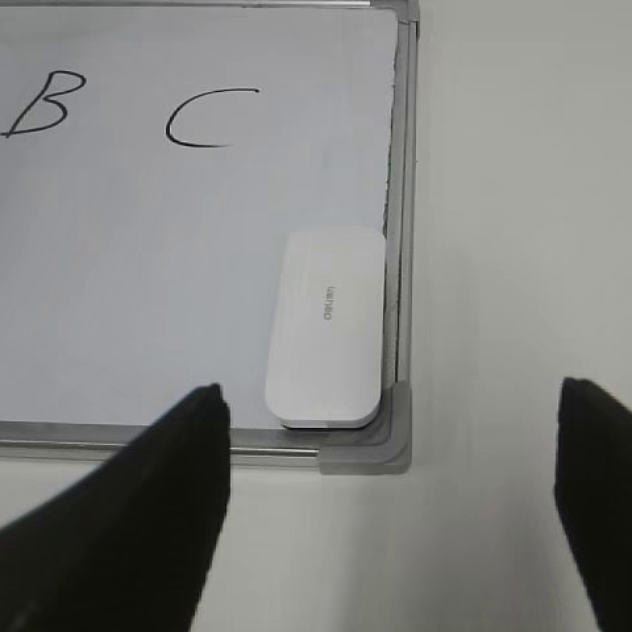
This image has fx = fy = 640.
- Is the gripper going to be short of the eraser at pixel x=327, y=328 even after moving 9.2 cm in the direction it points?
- Yes.
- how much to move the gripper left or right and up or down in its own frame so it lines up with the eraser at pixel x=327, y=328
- Left by 3.2 cm; down by 9.1 cm.
